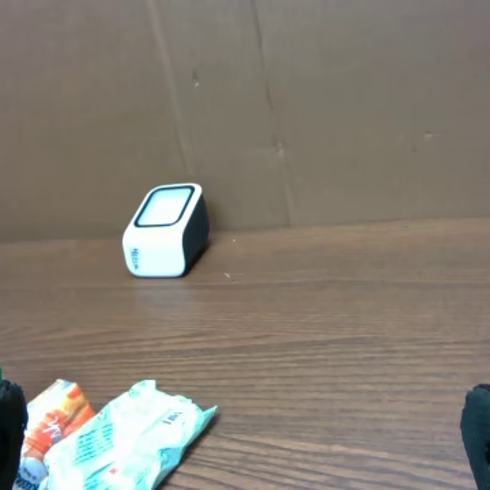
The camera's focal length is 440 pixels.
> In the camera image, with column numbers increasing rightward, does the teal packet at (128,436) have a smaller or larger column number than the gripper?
smaller
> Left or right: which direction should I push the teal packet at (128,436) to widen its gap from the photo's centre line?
left
